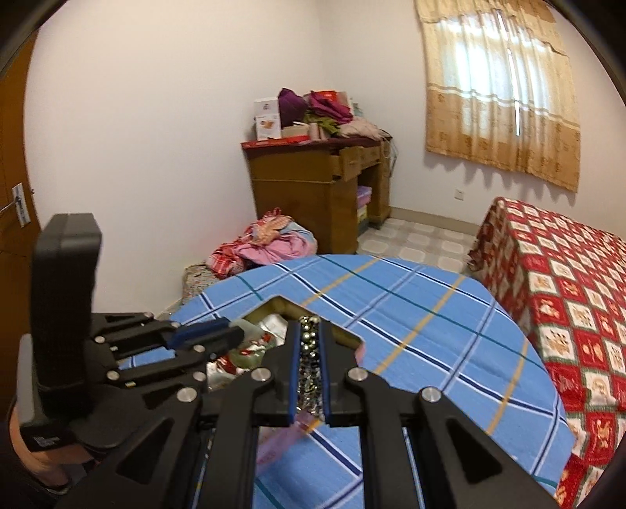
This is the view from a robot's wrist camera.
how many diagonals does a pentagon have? a pentagon has five diagonals.
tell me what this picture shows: a black gripper reaches over a container on a blue-covered table in a bedroom with a cluttered wooden desk and a bed.
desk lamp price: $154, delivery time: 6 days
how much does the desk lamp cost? the desk lamp costs $154.
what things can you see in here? there's a round table with a blue checked cloth, an open container of small items, a wooden desk piled with stuff, a heap of clothes, a bed with a red patterned cover, and a curtained window.
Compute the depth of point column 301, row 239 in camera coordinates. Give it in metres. 1.28 metres, roughly.
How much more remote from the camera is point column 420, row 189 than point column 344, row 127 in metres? It's 0.56 metres deeper.
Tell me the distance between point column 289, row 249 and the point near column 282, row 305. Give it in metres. About 0.93 metres apart.
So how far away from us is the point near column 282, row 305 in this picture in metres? Looks like 0.33 metres.
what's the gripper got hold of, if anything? a shiny silver beaded chain
